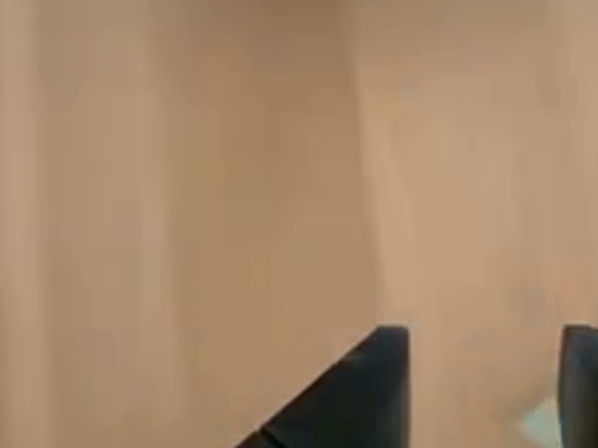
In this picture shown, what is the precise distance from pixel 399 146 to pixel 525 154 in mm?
29

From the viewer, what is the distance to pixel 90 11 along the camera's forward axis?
8.78 inches

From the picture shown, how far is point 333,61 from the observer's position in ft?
0.669

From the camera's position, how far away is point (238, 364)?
19.6 centimetres

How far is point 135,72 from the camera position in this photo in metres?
0.217

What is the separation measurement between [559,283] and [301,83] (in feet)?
0.251

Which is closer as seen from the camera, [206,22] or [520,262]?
[520,262]

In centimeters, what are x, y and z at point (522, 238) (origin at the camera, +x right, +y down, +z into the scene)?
(5.0, 0.3, 18.5)

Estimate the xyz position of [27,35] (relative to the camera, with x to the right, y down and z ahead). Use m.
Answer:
(-0.069, -0.048, 0.226)

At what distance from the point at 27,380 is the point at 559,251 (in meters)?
0.127

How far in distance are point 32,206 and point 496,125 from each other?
0.114 metres

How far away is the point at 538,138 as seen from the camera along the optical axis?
188 millimetres

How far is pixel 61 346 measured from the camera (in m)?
0.208

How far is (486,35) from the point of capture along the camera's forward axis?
19.6cm

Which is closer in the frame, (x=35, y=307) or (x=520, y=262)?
(x=520, y=262)

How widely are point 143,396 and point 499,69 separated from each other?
111mm

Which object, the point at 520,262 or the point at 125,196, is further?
the point at 125,196

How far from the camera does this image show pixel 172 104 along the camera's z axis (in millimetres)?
213

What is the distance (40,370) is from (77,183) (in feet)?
0.149

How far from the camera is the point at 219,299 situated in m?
0.200

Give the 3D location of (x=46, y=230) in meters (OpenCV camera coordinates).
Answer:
(-0.061, 0.002, 0.215)
